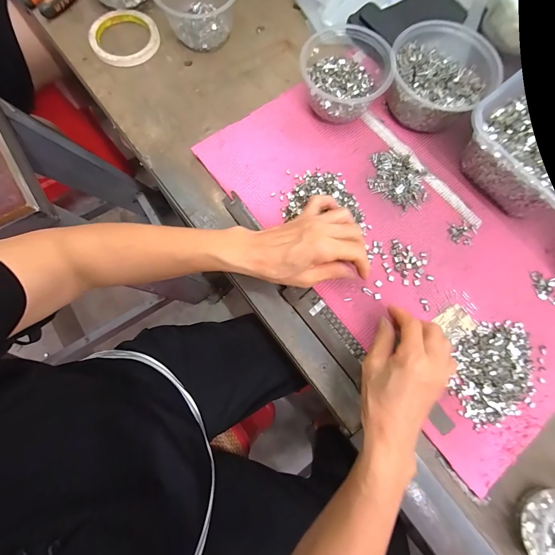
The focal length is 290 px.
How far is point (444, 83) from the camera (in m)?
0.353
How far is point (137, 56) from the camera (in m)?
0.429
